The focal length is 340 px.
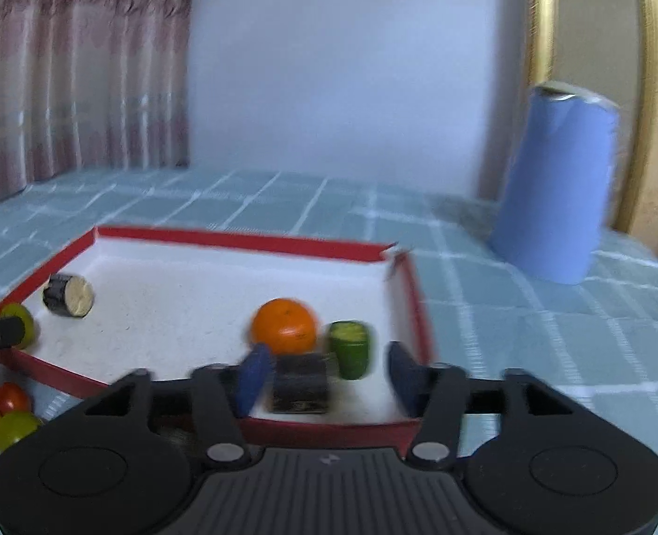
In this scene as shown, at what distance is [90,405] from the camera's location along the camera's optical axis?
0.215 ft

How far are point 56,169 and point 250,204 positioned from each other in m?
0.896

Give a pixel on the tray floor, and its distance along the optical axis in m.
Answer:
(183, 309), 0.263 m

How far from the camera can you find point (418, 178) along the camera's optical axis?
1040mm

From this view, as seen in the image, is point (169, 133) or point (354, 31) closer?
point (354, 31)

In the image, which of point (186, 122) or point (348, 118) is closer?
point (348, 118)

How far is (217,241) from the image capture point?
31.9 centimetres

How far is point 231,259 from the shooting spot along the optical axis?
1.052 ft

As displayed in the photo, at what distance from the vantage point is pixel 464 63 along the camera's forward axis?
84.0cm

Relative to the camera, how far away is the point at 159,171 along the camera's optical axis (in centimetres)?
64.3

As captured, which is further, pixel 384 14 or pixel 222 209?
pixel 384 14

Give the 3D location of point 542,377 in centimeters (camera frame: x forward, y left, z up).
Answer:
(22.0, -16.1, -8.4)

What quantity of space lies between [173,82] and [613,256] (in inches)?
60.28

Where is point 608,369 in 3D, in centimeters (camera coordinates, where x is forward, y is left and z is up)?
(22.3, -24.3, -8.9)

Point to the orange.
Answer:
(283, 325)

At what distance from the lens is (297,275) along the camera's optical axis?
319 mm

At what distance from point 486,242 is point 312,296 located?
278mm

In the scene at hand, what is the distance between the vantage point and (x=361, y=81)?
97.9cm

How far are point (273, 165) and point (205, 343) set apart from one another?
42.17 inches
